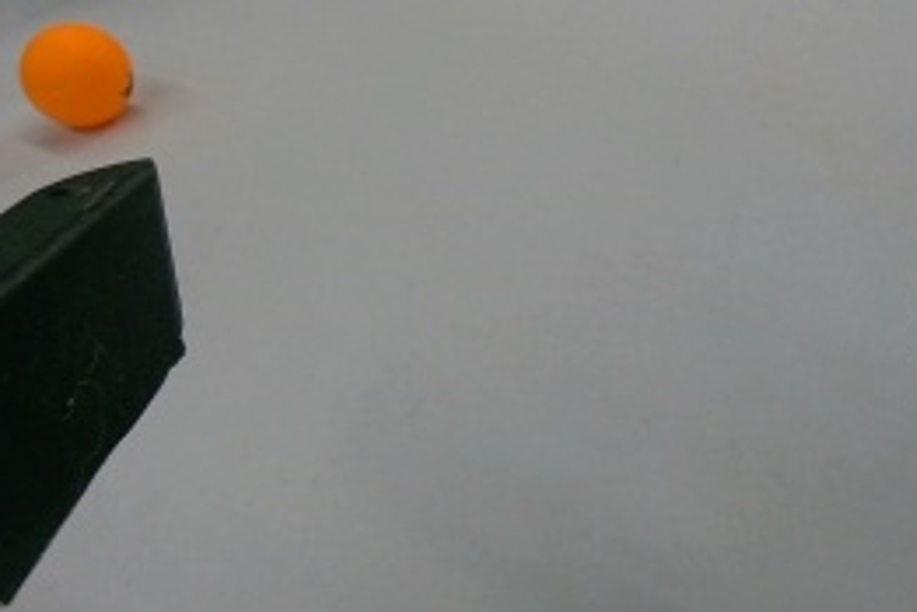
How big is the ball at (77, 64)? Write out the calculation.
True size: about 4.2 cm
Endpoints: (77, 22), (77, 131)
Size in the image = 131 - 22 = 109 px
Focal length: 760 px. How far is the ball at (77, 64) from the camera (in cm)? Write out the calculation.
Depth = focal length * true size / size in the image = 760 * 4.2 / 109 = 29.3 cm
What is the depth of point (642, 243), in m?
0.213
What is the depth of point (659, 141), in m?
0.255
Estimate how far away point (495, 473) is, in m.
0.158
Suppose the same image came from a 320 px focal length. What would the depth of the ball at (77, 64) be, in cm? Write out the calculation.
Depth = focal length * true size / size in the image = 320 * 4.2 / 109 = 12.3 cm
